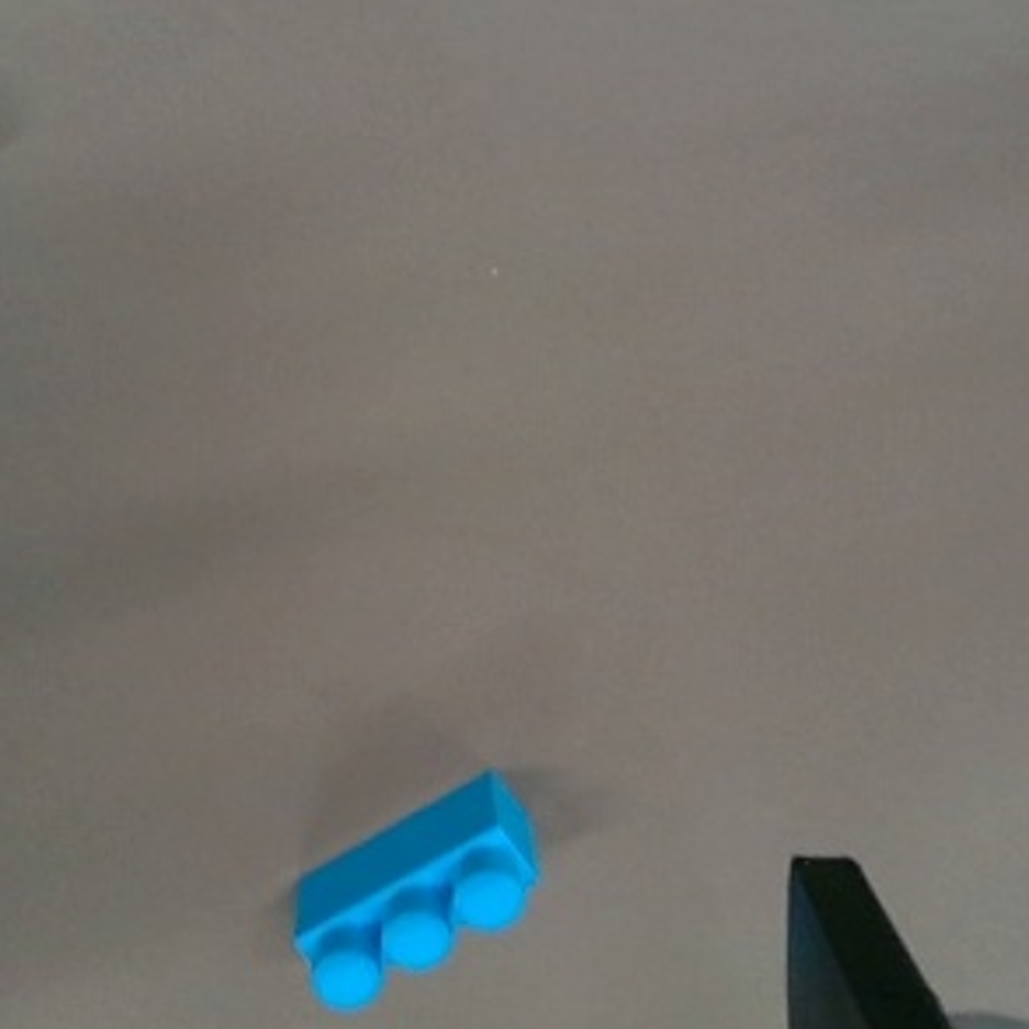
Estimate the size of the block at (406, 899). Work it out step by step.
Actual size: about 9.9 cm
Endpoints: (303, 958), (532, 829)
Size in pixels = sqrt((532 - 303)^2 + (958 - 829)^2) = 263 px
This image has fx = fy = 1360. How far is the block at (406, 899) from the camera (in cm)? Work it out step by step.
Depth = focal length * actual size / size in pixels = 1360 * 9.9 / 263 = 51.2 cm
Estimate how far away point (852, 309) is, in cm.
49.5
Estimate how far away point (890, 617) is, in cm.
53.9
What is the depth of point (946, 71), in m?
0.47
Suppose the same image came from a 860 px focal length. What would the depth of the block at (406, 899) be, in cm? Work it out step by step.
Depth = focal length * actual size / size in pixels = 860 * 9.9 / 263 = 32.4 cm
